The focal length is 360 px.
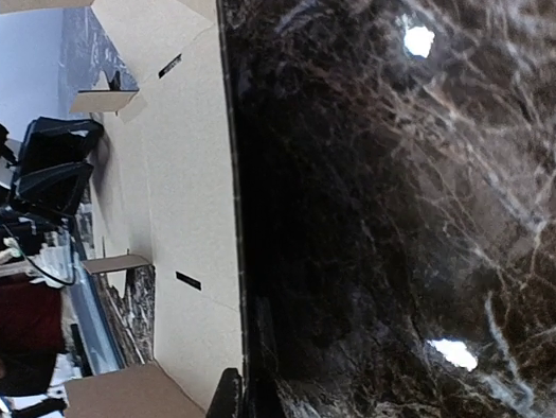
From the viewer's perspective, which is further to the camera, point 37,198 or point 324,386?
point 37,198

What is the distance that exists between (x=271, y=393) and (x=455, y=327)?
45mm

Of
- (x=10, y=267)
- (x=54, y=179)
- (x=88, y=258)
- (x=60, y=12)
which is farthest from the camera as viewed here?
(x=10, y=267)

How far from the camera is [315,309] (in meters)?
0.107

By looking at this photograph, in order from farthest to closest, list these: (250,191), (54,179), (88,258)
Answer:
(88,258) → (54,179) → (250,191)

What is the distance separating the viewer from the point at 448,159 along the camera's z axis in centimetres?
6.9

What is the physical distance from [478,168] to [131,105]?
0.196 m

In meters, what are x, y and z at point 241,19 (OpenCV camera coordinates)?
(-0.012, -0.067, 0.116)

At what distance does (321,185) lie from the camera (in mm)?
99

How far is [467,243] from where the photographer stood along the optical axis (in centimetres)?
6.8

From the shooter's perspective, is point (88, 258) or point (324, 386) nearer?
point (324, 386)

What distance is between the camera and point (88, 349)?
0.731 metres

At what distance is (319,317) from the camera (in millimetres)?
107

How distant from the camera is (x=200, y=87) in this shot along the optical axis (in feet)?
0.416

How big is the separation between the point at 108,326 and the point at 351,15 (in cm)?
47.2

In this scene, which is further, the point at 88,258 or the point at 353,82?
the point at 88,258

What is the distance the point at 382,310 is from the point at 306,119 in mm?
55

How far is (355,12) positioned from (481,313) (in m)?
0.075

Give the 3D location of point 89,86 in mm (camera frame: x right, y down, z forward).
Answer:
(-205, -135, 345)

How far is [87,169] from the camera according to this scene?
283 mm

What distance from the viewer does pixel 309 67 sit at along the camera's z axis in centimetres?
9.5

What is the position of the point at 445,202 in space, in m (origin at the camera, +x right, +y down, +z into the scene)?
(0.035, -0.001, 0.071)

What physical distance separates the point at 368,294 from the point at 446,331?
24 millimetres
